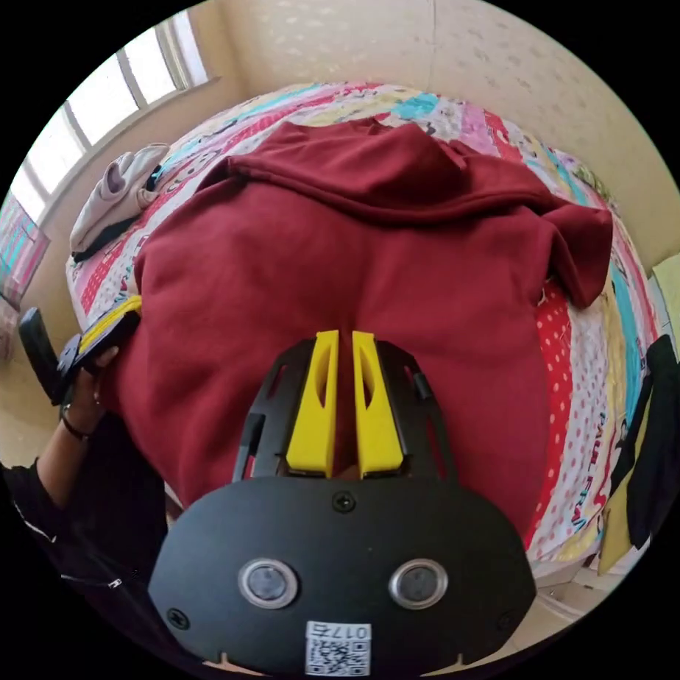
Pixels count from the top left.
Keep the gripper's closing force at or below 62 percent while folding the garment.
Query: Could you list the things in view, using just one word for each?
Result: Garment, bed, window, wall, gripper, hand, clothes
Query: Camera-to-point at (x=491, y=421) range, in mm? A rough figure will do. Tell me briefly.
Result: Close to 114 mm.
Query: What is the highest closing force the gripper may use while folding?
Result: The gripper may use at most 62 percent closing force.
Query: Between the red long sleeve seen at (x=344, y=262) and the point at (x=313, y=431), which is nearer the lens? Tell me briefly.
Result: The point at (x=313, y=431).
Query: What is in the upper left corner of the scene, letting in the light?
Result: A window
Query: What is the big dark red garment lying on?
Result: It is lying on a bed with a colorful striped and patterned cover.
